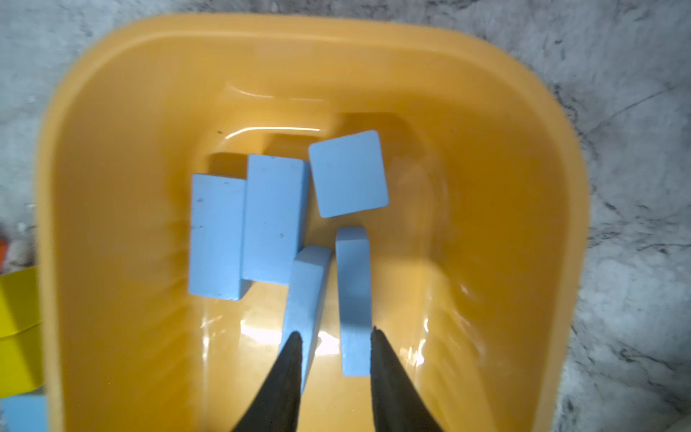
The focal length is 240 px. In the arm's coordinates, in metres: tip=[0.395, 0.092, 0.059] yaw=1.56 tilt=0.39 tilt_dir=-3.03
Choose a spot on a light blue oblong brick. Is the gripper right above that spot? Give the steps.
Light blue oblong brick: pixel (277, 176)
Going straight down, the gripper lands at: (339, 327)
Error right in the image ≈ -0.031 m
Error up in the image ≈ 0.064 m
Image right, in the arm's axes = (cos(yaw), sin(yaw)) = (cos(1.56), sin(1.56)) = (0.011, 1.000)
Image up, in the arm's axes = (-sin(yaw), cos(yaw)) = (-1.000, 0.011)
Move = error right · image right + error up · image up = -0.031 · (0.011, 1.000) + 0.064 · (-1.000, 0.011) = (-0.064, -0.030) m
Target = tip + move = (0.395, 0.092) + (-0.064, -0.030) = (0.331, 0.062) m
Length of the move = √((-0.064)² + (-0.030)²) = 0.071 m
Lined up (within 0.02 m)? 0.071 ≥ 0.02, so no
